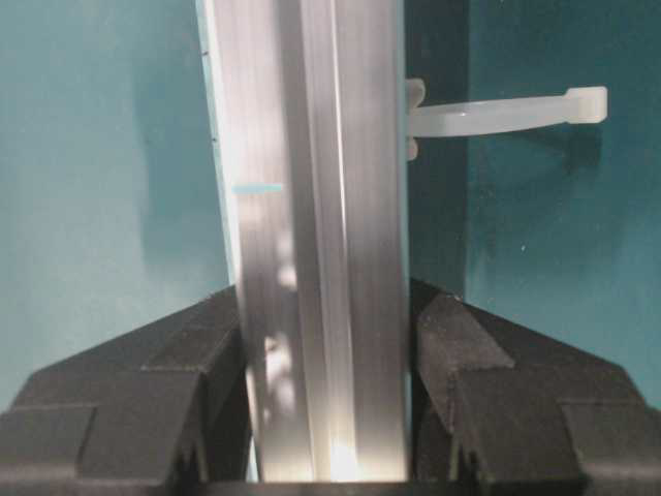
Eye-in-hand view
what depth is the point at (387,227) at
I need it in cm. 10.6
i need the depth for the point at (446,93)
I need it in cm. 14.0
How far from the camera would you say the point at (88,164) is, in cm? 15.0
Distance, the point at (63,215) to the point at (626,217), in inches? 5.0
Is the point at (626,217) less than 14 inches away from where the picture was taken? Yes
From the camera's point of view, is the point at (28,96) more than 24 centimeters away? No
